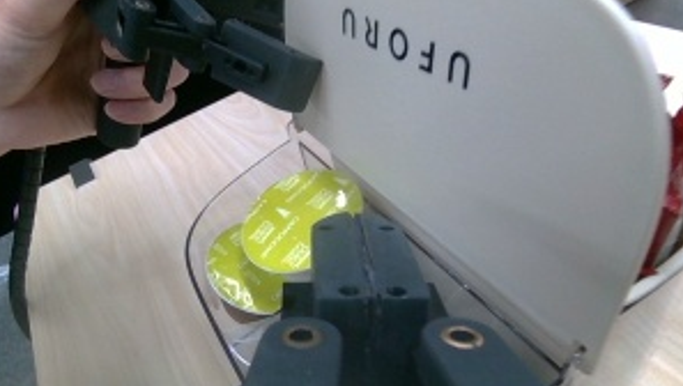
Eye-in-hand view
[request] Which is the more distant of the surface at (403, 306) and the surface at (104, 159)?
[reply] The surface at (104, 159)
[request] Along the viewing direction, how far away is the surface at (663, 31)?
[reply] 48.9 cm
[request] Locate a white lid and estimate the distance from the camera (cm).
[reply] (500, 132), 12.6 cm
